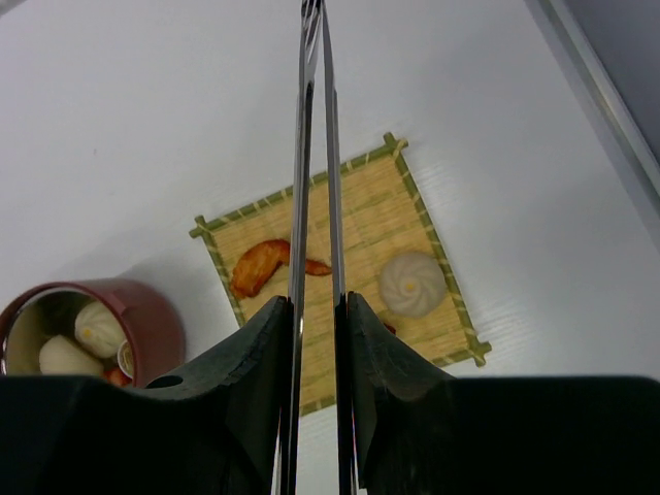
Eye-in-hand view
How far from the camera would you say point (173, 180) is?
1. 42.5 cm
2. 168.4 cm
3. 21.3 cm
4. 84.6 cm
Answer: 1.
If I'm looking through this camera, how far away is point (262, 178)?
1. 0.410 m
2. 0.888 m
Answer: 1.
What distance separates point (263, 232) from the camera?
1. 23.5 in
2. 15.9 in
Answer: 2.
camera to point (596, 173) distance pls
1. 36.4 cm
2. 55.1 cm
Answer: 1.
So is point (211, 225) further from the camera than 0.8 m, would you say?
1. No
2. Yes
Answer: 1.
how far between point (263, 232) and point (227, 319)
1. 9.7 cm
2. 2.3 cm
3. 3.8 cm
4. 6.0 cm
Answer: 1.
